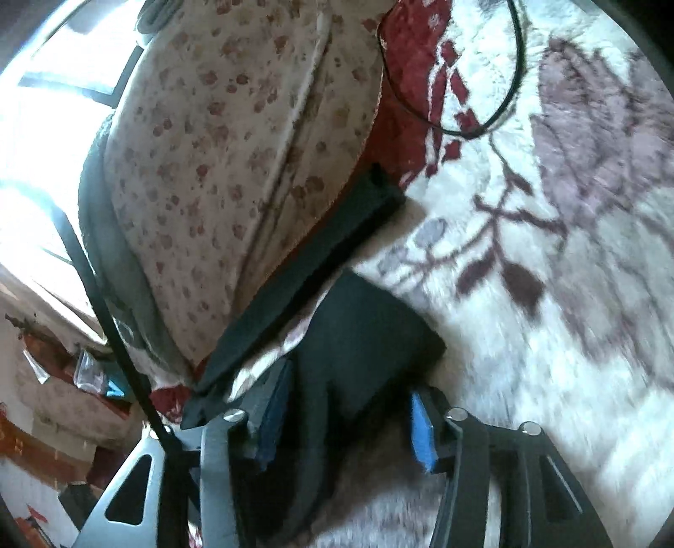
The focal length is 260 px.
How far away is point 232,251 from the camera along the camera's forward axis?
401mm

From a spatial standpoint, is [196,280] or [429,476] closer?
[429,476]

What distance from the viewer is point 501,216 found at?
0.12 metres

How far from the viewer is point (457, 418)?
74mm

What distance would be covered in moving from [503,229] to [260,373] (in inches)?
9.59

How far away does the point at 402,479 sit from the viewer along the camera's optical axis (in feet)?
0.30

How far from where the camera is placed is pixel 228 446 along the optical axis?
0.208 ft

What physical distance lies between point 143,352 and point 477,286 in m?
0.99

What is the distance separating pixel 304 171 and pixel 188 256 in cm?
30.3

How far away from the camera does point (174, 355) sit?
59.4cm

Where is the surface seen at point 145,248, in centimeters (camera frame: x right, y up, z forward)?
(-45.6, 12.0, 47.9)

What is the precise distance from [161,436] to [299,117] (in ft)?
1.15

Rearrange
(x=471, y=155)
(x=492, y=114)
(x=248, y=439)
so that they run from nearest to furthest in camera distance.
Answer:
(x=248, y=439) < (x=492, y=114) < (x=471, y=155)

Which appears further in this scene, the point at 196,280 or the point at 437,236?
the point at 196,280

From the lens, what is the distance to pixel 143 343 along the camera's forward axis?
634mm

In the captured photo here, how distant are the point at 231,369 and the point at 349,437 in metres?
0.23

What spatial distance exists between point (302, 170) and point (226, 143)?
15.8cm

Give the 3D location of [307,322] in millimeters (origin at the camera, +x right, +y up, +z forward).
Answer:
(-27, -19, 220)

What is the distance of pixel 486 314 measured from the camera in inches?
4.01

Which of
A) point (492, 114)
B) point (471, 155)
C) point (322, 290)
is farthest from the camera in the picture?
point (322, 290)

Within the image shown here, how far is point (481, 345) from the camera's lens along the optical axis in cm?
9.7

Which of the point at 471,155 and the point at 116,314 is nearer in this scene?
the point at 471,155

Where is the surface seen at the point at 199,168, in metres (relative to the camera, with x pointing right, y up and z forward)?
(-0.248, 0.232, 0.369)
